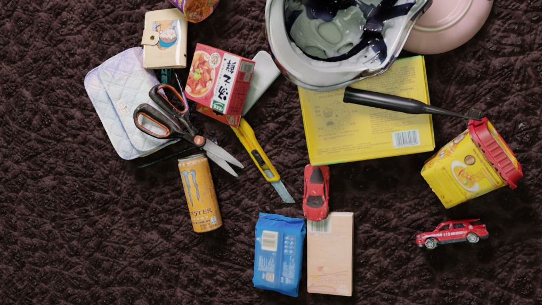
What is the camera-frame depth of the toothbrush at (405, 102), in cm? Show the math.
Edges: (344, 94), (482, 118)
Actual span across the line of sight: about 22.1 cm
Span in pixels = sqrt((482 - 344)^2 + (118 - 94)^2) = 140 px
Focal length: about 490 px
Distance = focal length * actual span / span in pixels = 490 * 22.1 / 140 = 77.3 cm
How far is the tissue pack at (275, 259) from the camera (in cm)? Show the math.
Edges: (281, 215), (274, 291)
Actual span across the line of sight: about 14.5 cm
Span in pixels = sqrt((281 - 274)^2 + (291 - 215)^2) = 76 px
Distance = focal length * actual span / span in pixels = 490 * 14.5 / 76 = 93.5 cm
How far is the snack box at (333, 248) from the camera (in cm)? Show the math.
Edges: (331, 212), (330, 294)
Actual span across the line of sight: about 15.5 cm
Span in pixels = sqrt((331 - 330)^2 + (294 - 212)^2) = 82 px
Distance = focal length * actual span / span in pixels = 490 * 15.5 / 82 = 92.6 cm
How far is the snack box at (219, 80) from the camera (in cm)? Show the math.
Edges: (226, 51), (209, 116)
Actual span across the line of sight: about 12.2 cm
Span in pixels = sqrt((226 - 209)^2 + (116 - 51)^2) = 67 px
Distance = focal length * actual span / span in pixels = 490 * 12.2 / 67 = 89.2 cm
